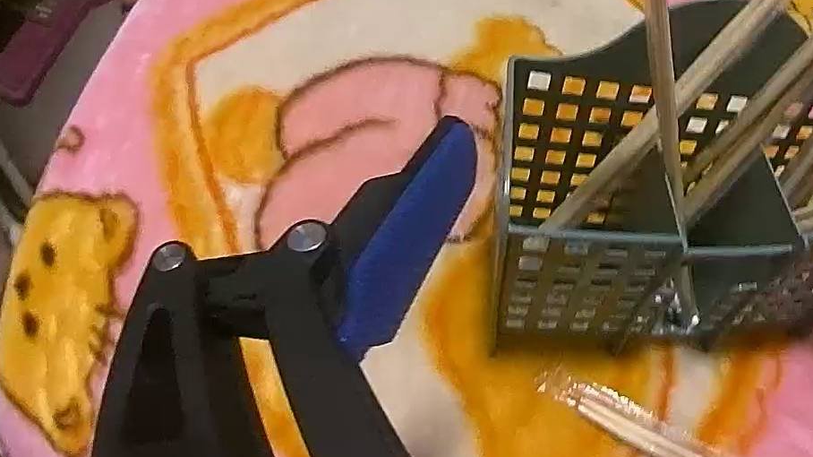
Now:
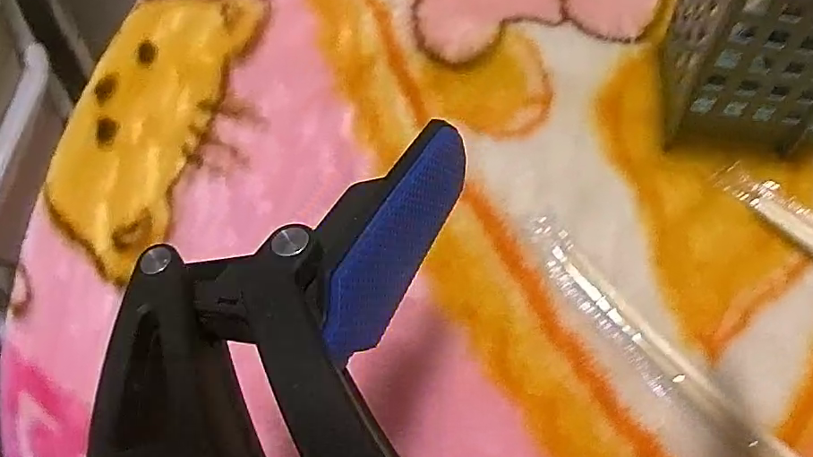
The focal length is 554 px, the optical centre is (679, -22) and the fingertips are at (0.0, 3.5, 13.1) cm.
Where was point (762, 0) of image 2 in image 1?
[533, 260]
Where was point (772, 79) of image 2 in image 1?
[573, 305]
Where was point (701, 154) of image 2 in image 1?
[526, 358]
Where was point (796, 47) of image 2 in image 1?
[587, 287]
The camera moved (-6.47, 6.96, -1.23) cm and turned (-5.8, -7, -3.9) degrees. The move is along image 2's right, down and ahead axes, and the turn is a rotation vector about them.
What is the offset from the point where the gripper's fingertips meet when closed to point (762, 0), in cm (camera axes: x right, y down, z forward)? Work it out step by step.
Same point in image 1: (533, 260)
Lens distortion: too large to triangulate
Depth ≈ 20.1 cm
Right of the camera = (x − centre x) × depth ÷ focal length = (762 − 679) × 20.1 ÷ 554 = 3.0 cm
Down from the camera = (y − centre y) × depth ÷ focal length = (0 − (-22)) × 20.1 ÷ 554 = 0.8 cm
Offset = (right, down, depth) − fingertips = (3.0, 0.8, 20.1) − (0.0, 3.5, 13.1) = (3.0, -2.7, 7.0) cm
Is that point where the fingertips would close? no
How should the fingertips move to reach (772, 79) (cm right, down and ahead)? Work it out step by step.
Same point in image 1: (573, 305)
Lens distortion: too large to triangulate
Depth ≈ 22.3 cm
Right of the camera = (x − centre x) × depth ÷ focal length = (772 − 679) × 22.3 ÷ 554 = 3.7 cm
Down from the camera = (y − centre y) × depth ÷ focal length = (79 − (-22)) × 22.3 ÷ 554 = 4.1 cm
Offset = (right, down, depth) − fingertips = (3.7, 4.1, 22.3) − (0.0, 3.5, 13.1) = (3.7, 0.6, 9.2) cm
Is that point where the fingertips would close? no
